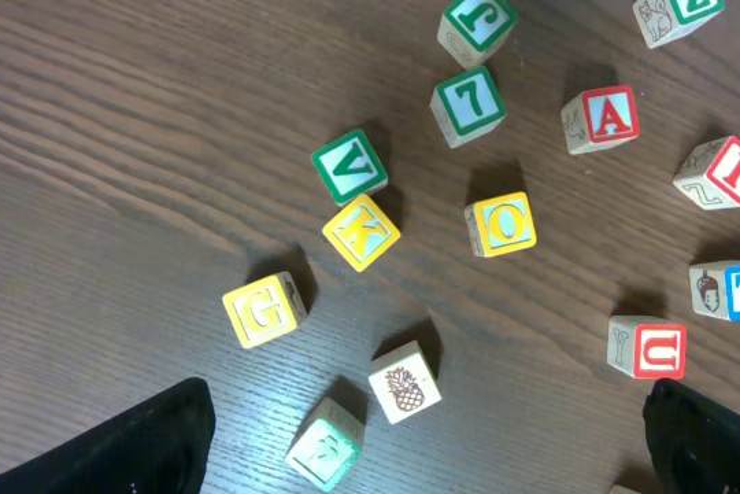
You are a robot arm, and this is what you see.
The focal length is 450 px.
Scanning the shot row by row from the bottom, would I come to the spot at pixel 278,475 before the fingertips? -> yes
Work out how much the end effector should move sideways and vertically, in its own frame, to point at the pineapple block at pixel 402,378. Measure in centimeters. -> left by 1.1 and down by 9.1
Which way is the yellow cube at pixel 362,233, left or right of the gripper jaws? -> left
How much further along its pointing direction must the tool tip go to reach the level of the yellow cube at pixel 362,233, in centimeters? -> 13.9
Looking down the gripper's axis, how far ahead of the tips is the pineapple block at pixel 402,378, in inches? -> 4.3
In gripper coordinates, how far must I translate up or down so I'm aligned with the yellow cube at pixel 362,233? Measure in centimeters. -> down by 2.3
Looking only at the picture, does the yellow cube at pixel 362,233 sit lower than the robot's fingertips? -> no
